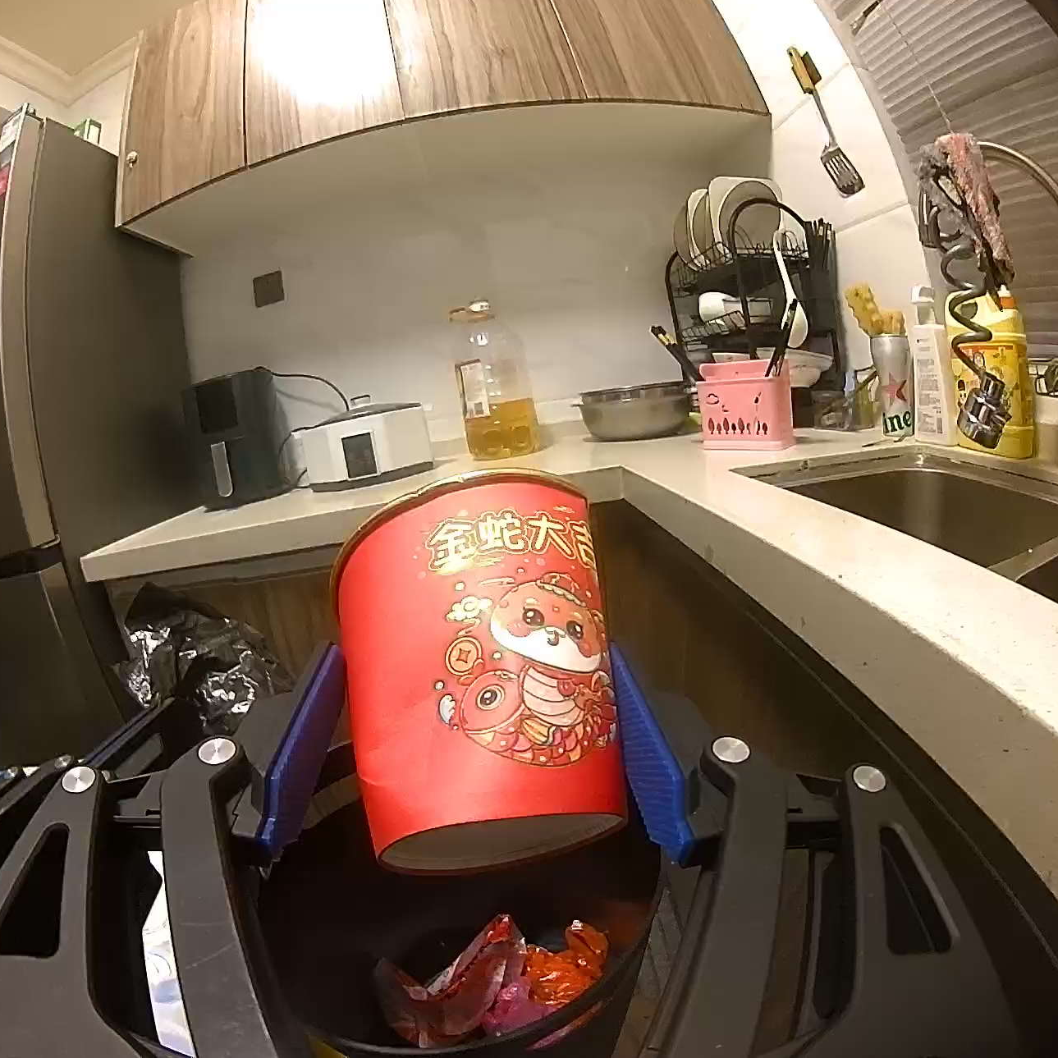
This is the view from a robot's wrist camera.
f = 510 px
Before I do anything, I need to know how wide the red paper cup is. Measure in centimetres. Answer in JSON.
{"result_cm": 5.8}
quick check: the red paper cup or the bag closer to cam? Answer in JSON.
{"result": "red paper cup"}
